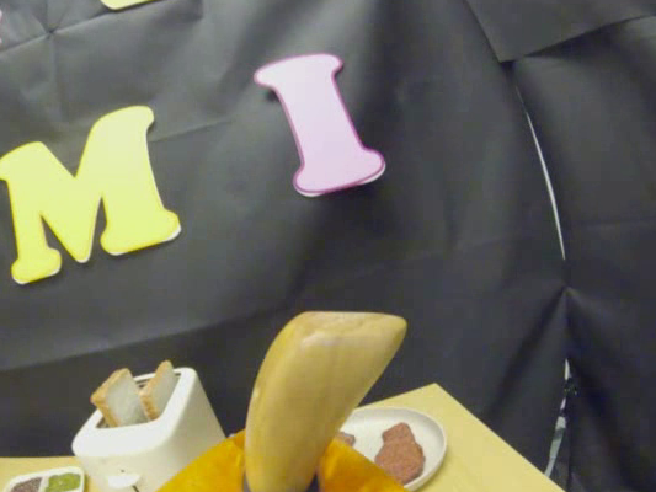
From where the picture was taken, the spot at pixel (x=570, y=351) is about 0.751 metres away.
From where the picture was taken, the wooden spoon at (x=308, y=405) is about 0.086 metres away.
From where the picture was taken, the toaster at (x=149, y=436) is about 0.311 metres away.
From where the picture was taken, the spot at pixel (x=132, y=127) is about 0.643 metres away.
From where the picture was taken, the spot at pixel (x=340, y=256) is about 0.682 metres away.
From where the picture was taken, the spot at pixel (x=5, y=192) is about 0.578 metres away.
